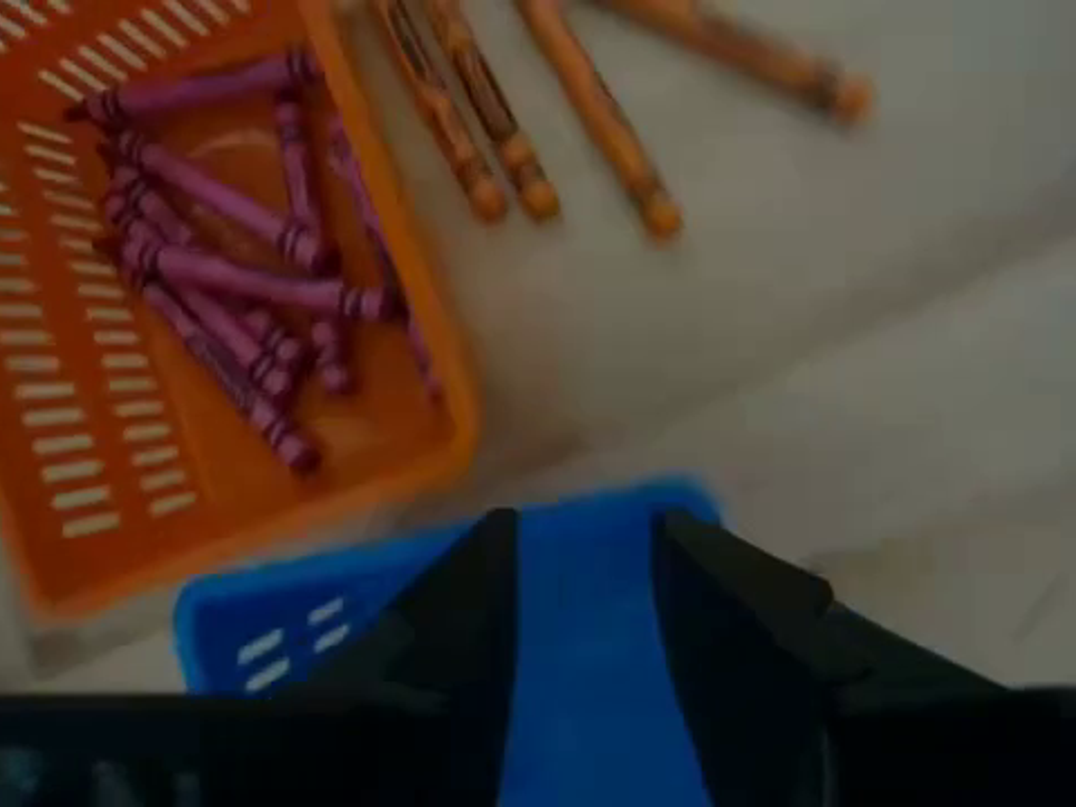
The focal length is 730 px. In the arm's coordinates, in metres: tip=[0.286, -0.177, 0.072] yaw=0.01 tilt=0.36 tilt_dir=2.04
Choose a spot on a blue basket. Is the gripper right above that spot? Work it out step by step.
Blue basket: at (265, 617)
Where the gripper would land: (618, 474)
Offset right in the picture ≈ -0.074 m
Offset up in the picture ≈ -0.028 m
Picture right, in the arm's axes = (cos(yaw), sin(yaw)) = (cos(0.01), sin(0.01)) = (1.000, 0.010)
Picture up, in the arm's axes = (-sin(yaw), cos(yaw)) = (-0.010, 1.000)
Move = offset right * picture right + offset up * picture up = -0.074 * (1.000, 0.010) + (-0.028) * (-0.010, 1.000) = (-0.074, -0.029) m
Target = tip + move = (0.286, -0.177) + (-0.074, -0.029) = (0.212, -0.206) m
Length of the move = sqrt((-0.074)^2 + (-0.029)^2) = 0.079 m
Lined up (within 0.02 m)? 0.079 >= 0.02, so no
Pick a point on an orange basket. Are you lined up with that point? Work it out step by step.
Orange basket: at (142, 485)
Where the gripper would land: (618, 474)
Offset right in the picture ≈ -0.126 m
Offset up in the picture ≈ -0.004 m
Picture right, in the arm's axes = (cos(yaw), sin(yaw)) = (cos(0.01), sin(0.01)) = (1.000, 0.010)
Picture up, in the arm's axes = (-sin(yaw), cos(yaw)) = (-0.010, 1.000)
Move = offset right * picture right + offset up * picture up = -0.126 * (1.000, 0.010) + (-0.004) * (-0.010, 1.000) = (-0.126, -0.005) m
Target = tip + move = (0.286, -0.177) + (-0.126, -0.005) = (0.160, -0.182) m
Length of the move = sqrt((-0.126)^2 + (-0.005)^2) = 0.126 m
Lined up (within 0.02 m)? 0.126 >= 0.02, so no
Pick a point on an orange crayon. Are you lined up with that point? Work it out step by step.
Orange crayon: at (420, 75)
Where the gripper would land: (618, 474)
Offset right in the picture ≈ -0.051 m
Offset up in the picture ≈ 0.106 m
Picture right, in the arm's axes = (cos(yaw), sin(yaw)) = (cos(0.01), sin(0.01)) = (1.000, 0.010)
Picture up, in the arm's axes = (-sin(yaw), cos(yaw)) = (-0.010, 1.000)
Move = offset right * picture right + offset up * picture up = -0.051 * (1.000, 0.010) + 0.106 * (-0.010, 1.000) = (-0.052, 0.105) m
Target = tip + move = (0.286, -0.177) + (-0.052, 0.105) = (0.234, -0.072) m
Length of the move = sqrt((-0.052)^2 + 0.105^2) = 0.117 m
Lined up (within 0.02 m)? 0.117 >= 0.02, so no
